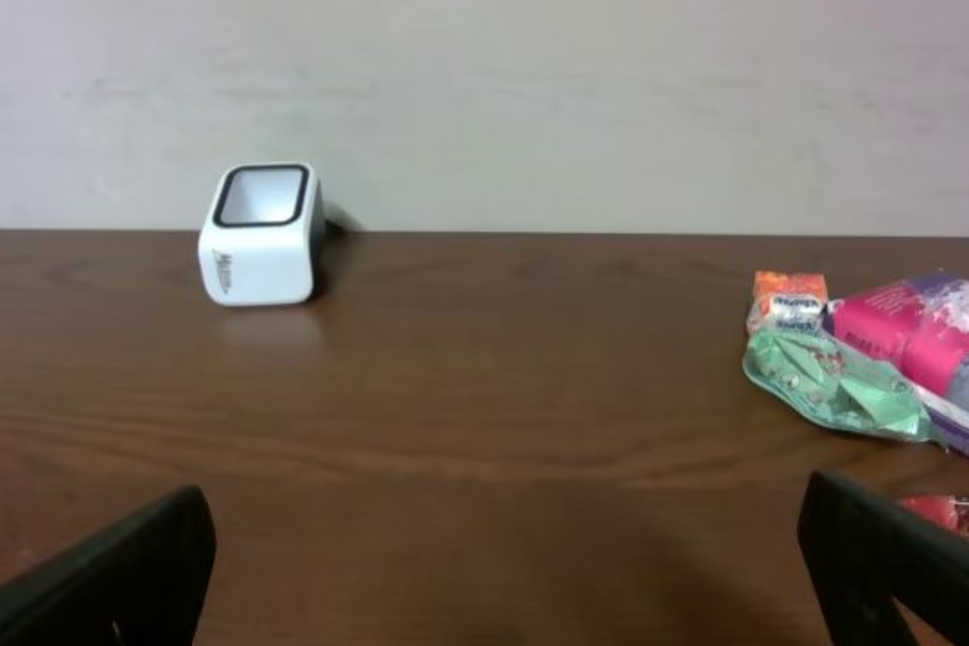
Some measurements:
[request] Could you tell me whether the green packet at <849, 392> would fit into a gap 20 millimetres wide? Yes or no?
[reply] no
[request] how far away is the orange patterned packet at <790, 295> from the camera in this shot
Give it in mm. Number only.
[reply] 435
[request] Say the depth of the green packet at <849, 392>. Give it in mm. Number only.
[reply] 323
